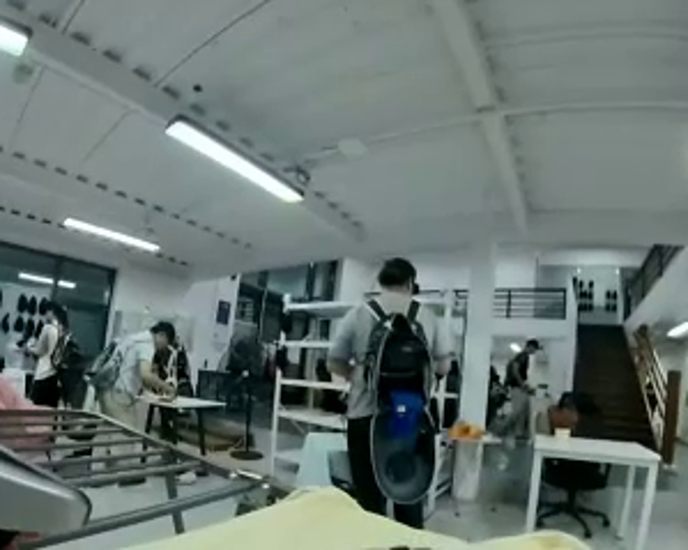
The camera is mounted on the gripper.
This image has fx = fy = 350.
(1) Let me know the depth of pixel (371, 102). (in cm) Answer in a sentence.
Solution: Pixel (371, 102) appears at a camera distance of 238.3 centimeters.
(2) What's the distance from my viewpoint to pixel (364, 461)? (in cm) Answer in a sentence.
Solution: From where the picture was taken, pixel (364, 461) is about 156.6 centimeters away.
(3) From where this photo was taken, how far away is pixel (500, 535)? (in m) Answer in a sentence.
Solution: Measured from the camera, pixel (500, 535) is 1.814 meters away.
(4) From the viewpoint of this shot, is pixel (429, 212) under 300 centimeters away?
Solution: No.
